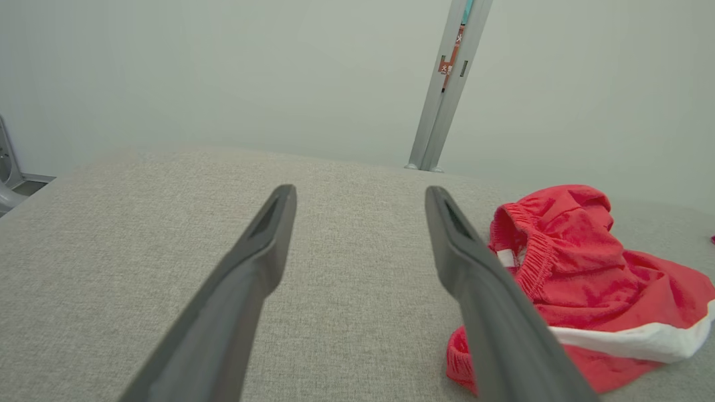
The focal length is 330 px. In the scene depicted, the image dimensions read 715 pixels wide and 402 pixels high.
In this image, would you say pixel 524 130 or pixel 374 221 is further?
pixel 524 130

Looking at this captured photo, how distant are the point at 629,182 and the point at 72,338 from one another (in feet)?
3.750

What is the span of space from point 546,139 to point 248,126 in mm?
717

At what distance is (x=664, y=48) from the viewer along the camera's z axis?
682mm

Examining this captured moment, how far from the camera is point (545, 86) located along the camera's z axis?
0.720 metres

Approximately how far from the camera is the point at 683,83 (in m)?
0.726

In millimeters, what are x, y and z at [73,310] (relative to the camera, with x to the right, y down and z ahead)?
(-194, 75, 217)

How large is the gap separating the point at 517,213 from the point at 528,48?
0.552 metres

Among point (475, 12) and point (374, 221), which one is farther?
point (475, 12)

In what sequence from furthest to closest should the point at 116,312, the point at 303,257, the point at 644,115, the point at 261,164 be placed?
the point at 644,115 > the point at 261,164 > the point at 303,257 > the point at 116,312

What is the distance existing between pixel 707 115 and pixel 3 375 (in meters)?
1.268

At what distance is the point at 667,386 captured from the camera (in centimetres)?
24.5

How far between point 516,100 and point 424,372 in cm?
69.3

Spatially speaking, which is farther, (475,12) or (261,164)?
(475,12)

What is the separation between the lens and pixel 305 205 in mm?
353

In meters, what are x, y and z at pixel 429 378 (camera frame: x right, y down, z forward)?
(0.048, 0.117, 0.222)

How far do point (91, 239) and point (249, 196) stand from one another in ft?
0.465

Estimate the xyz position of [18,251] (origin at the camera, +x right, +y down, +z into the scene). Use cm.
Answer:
(-27.9, 4.2, 25.3)

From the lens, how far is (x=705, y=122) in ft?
2.569

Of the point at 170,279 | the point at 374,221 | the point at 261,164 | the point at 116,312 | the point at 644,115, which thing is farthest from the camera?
the point at 644,115

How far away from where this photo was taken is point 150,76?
2.193 ft

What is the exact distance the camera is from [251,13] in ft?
2.013

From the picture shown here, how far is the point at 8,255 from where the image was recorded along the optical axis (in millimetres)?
248
